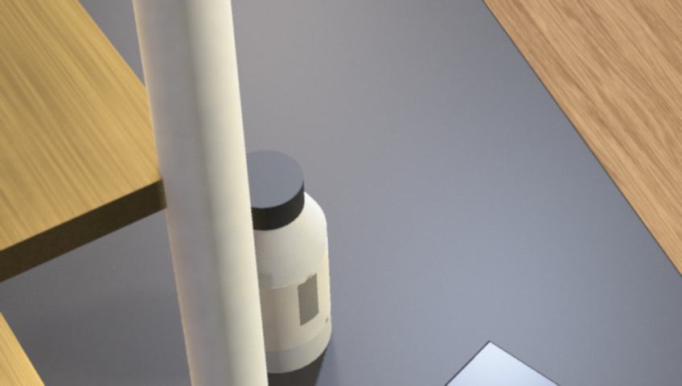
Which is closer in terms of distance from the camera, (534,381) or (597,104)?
(534,381)

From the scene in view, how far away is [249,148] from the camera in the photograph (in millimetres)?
774

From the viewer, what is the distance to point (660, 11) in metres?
2.174

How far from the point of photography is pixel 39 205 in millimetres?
334

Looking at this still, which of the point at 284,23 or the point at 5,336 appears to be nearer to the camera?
the point at 5,336

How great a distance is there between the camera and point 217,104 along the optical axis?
31.9cm

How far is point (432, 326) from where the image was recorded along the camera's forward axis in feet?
2.297

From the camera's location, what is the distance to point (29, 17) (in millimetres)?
373

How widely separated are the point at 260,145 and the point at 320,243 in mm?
138

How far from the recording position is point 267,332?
0.666 meters

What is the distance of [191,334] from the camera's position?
37.4 cm

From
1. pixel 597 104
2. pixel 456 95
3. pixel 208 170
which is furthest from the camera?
pixel 597 104

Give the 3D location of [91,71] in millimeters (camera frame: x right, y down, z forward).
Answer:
(-54, -26, 360)

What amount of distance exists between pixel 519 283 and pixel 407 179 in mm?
77

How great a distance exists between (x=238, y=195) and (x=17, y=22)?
2.79 inches

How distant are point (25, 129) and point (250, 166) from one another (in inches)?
11.42

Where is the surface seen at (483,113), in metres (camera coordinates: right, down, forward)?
(0.067, -0.037, 0.785)
